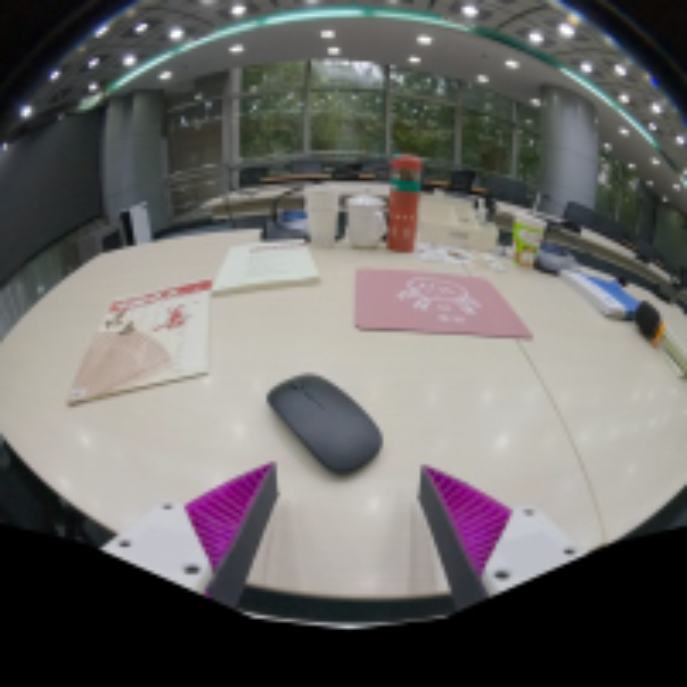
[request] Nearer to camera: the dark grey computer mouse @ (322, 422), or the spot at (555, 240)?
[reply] That would be the dark grey computer mouse @ (322, 422).
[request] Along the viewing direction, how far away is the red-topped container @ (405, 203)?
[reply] It's 58.3 cm away.
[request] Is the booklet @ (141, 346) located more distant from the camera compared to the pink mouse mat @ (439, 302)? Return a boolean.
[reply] false
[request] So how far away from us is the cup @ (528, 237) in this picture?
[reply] The cup @ (528, 237) sits about 57.4 cm away.
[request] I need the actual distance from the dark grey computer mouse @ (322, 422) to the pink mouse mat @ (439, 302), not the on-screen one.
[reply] Just about 29.7 cm.
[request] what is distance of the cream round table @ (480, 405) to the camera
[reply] I'd estimate 26.9 cm.
